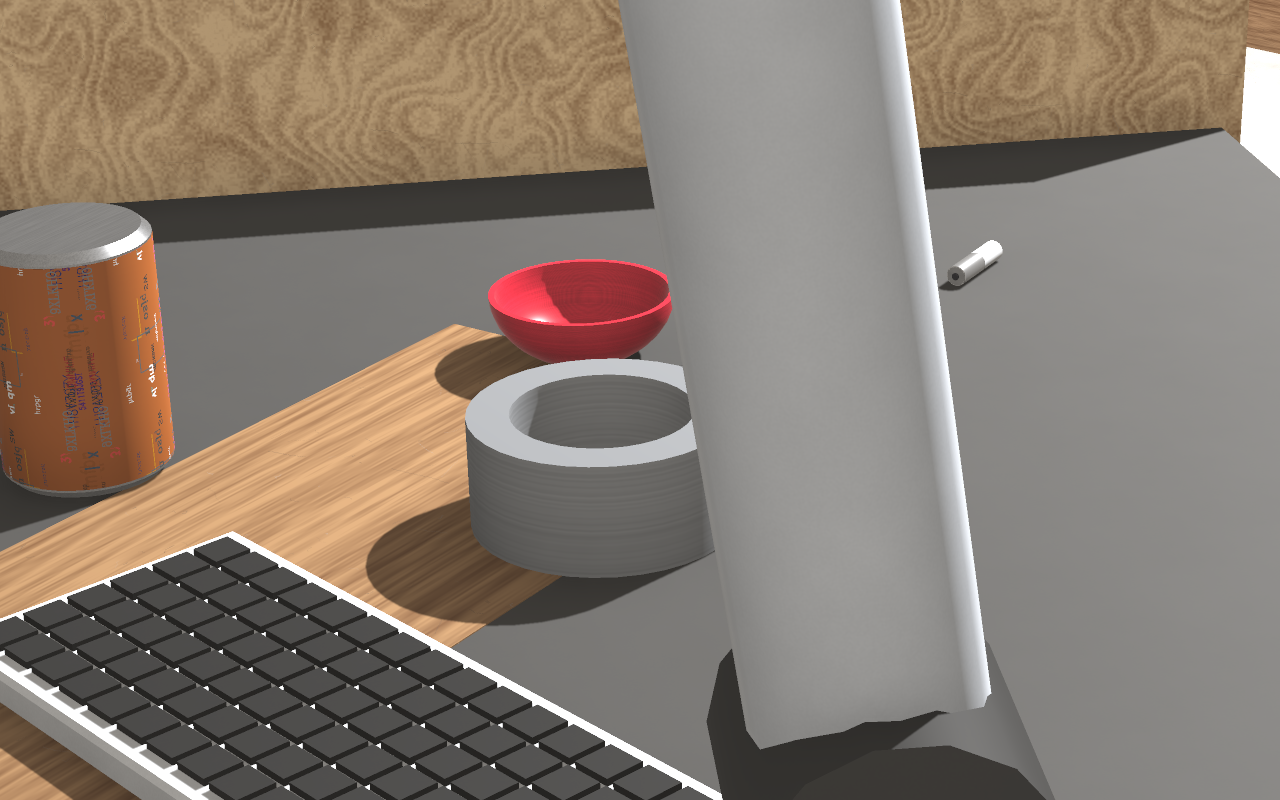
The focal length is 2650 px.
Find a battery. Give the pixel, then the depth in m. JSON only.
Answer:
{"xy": [974, 263], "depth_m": 1.340}

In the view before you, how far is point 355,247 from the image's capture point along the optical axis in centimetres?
141.4

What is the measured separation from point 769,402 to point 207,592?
48.4 centimetres

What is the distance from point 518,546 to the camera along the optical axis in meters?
1.05

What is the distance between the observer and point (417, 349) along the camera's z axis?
127.5 centimetres

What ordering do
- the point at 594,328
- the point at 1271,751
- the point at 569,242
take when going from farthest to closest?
the point at 569,242 → the point at 594,328 → the point at 1271,751

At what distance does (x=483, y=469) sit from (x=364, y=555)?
6.2 centimetres

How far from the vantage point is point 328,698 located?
3.048 feet

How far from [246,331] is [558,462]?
12.66 inches

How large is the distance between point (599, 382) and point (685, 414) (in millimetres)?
42

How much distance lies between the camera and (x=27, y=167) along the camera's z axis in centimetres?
147.9

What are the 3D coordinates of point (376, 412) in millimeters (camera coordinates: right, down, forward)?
(-120, 6, 1206)

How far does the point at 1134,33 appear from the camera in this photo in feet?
5.04

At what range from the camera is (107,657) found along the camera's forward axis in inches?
37.84

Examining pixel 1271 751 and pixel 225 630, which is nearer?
pixel 1271 751

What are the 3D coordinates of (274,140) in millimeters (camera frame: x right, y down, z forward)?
(-206, -146, 1492)

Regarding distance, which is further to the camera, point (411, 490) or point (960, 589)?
point (411, 490)

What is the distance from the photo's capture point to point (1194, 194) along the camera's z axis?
4.778ft
